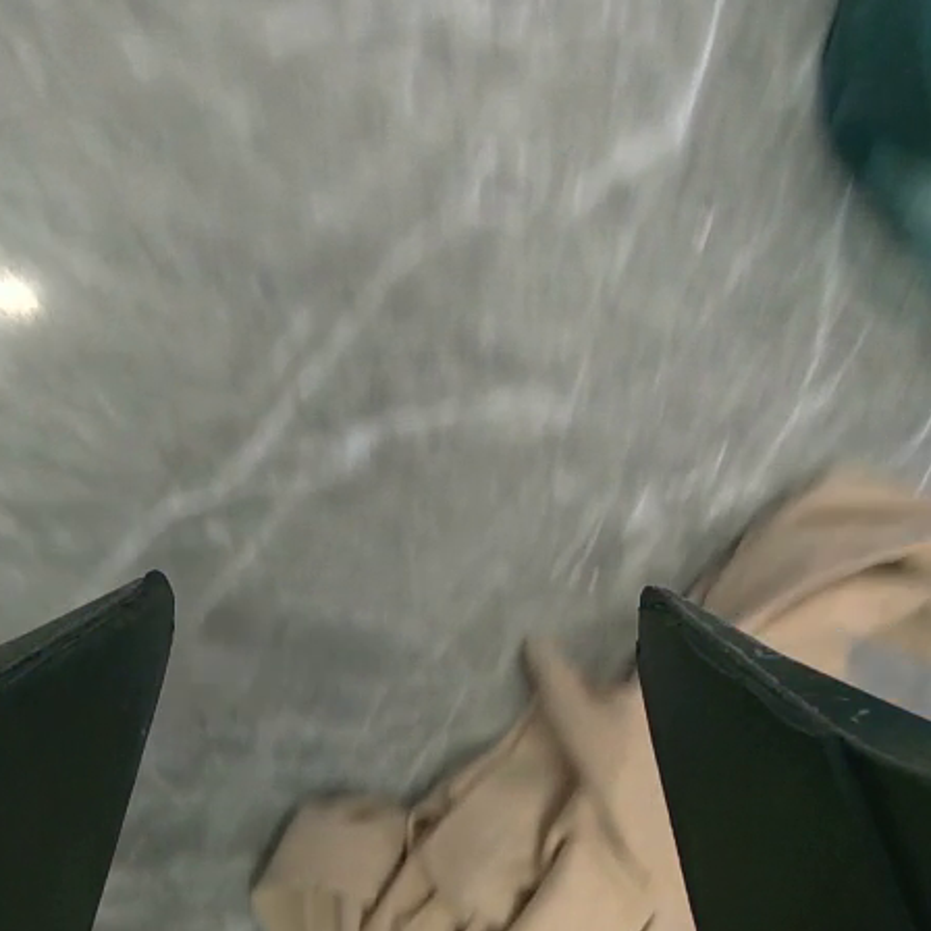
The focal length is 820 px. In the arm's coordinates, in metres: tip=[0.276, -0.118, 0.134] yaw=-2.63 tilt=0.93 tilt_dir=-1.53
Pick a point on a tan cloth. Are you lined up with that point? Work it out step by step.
Tan cloth: at (530, 882)
Spot straight below the gripper: (207, 529)
Error right in the picture ≈ 0.092 m
Error up in the picture ≈ -0.118 m
Picture right, in the arm's axes = (cos(yaw), sin(yaw)) = (cos(-2.63), sin(-2.63)) = (-0.872, -0.490)
Picture up, in the arm's axes = (-sin(yaw), cos(yaw)) = (0.490, -0.872)
Move = error right × picture right + error up × picture up = 0.092 × (-0.872, -0.490) + (-0.118) × (0.490, -0.872) = (-0.138, 0.058) m
Target = tip + move = (0.276, -0.118) + (-0.138, 0.058) = (0.138, -0.060) m
Distance to move = √((-0.138)² + 0.058²) = 0.150 m
Lined up (within 0.02 m)? 0.150 ≥ 0.02, so no
